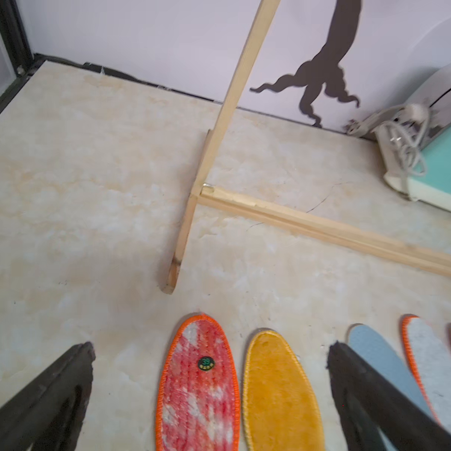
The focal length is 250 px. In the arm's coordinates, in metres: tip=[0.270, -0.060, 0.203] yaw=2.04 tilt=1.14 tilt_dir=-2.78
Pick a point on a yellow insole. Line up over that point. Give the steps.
Yellow insole: pixel (282, 417)
Spot straight below the gripper: (161, 396)
Gap right in the image ≈ 0.119 m
Gap up in the image ≈ -0.015 m
Image right, in the arm's axes = (cos(yaw), sin(yaw)) = (cos(2.04), sin(2.04)) = (-0.452, 0.892)
Image up, in the arm's axes = (-sin(yaw), cos(yaw)) = (-0.892, -0.452)
Move = gap right * image right + gap up * image up = 0.119 * (-0.452, 0.892) + (-0.015) * (-0.892, -0.452) = (-0.040, 0.113) m
New position = tip + move = (0.270, -0.060) + (-0.040, 0.113) = (0.230, 0.053) m
Length of the move = sqrt((-0.040)^2 + 0.113^2) = 0.120 m
Lined up before the move (within 0.02 m)? 0.120 >= 0.02, so no
